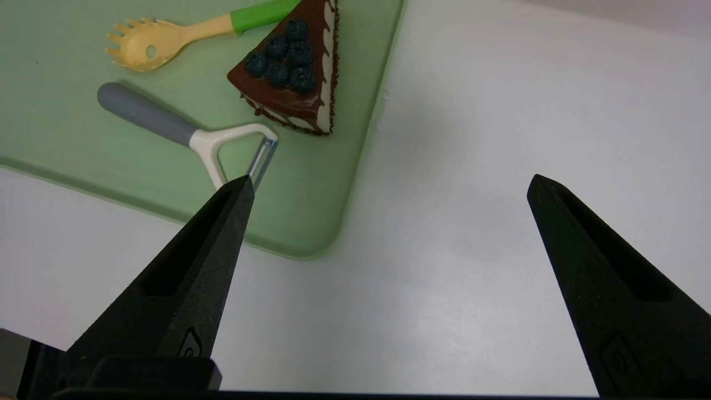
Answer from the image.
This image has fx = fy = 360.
If you stuck a marker halfway between the grey handle at (x=122, y=101) and the cake, which side of the marker would the cake be on, right or left?
right
If the arm slides the cake to the left in the image, does that move it toward or away from the grey handle at (x=122, y=101)?
toward
